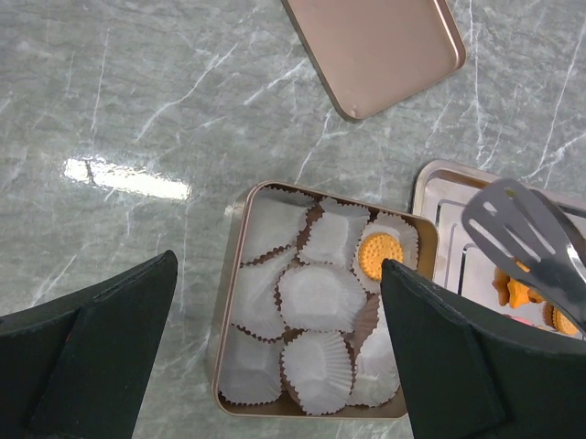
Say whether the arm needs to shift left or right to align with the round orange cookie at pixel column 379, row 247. From what I can see, right.
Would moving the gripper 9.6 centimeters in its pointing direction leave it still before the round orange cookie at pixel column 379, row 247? yes
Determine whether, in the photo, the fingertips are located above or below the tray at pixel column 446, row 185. The fingertips appear below the tray at pixel column 446, row 185 in the photo.
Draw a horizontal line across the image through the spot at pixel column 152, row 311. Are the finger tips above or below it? The finger tips appear above the spot at pixel column 152, row 311 in the image.
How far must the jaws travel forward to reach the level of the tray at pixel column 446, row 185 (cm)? 21.4 centimeters forward.
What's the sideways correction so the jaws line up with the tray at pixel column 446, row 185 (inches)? About 7.1 inches to the right, I think.
